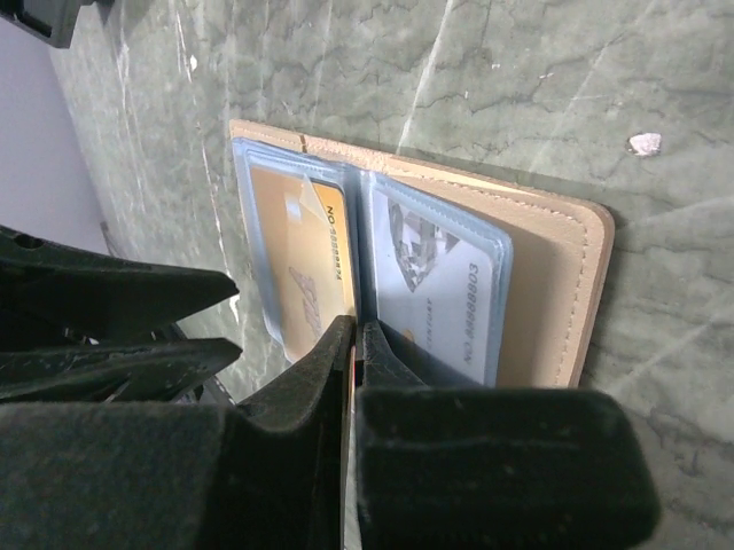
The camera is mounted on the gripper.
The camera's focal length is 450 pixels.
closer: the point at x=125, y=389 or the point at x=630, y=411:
the point at x=630, y=411
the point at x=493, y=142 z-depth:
9 centimetres
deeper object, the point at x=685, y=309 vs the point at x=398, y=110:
the point at x=398, y=110
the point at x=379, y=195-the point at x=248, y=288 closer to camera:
the point at x=379, y=195
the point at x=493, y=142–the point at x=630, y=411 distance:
6 centimetres
